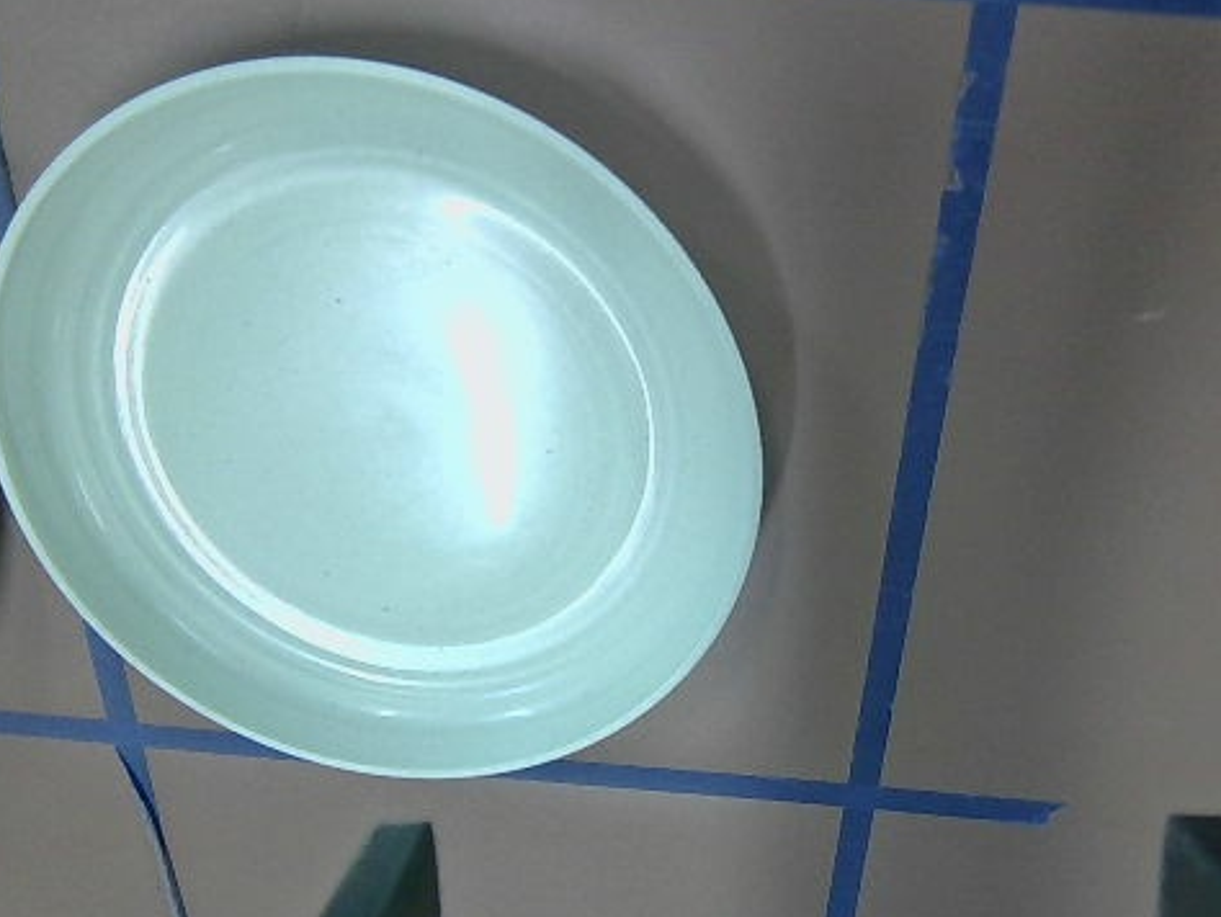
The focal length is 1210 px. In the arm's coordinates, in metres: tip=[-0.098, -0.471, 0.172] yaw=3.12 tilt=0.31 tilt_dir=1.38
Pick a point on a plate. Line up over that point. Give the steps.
Plate: at (372, 428)
Spot straight below the gripper: (802, 378)
Error right in the image: about -0.113 m
Error up in the image: about -0.011 m
Image right, in the arm's axes = (cos(yaw), sin(yaw)) = (cos(3.12), sin(3.12)) = (-1.000, 0.022)
Image up, in the arm's axes = (-sin(yaw), cos(yaw)) = (-0.022, -1.000)
Move = error right * image right + error up * image up = -0.113 * (-1.000, 0.022) + (-0.011) * (-0.022, -1.000) = (0.113, 0.009) m
Goal = tip + move = (-0.098, -0.471) + (0.113, 0.009) = (0.015, -0.462) m
Length of the move = sqrt(0.113^2 + 0.009^2) = 0.113 m
Lined up to begin with (within 0.02 m)? 0.113 >= 0.02, so no
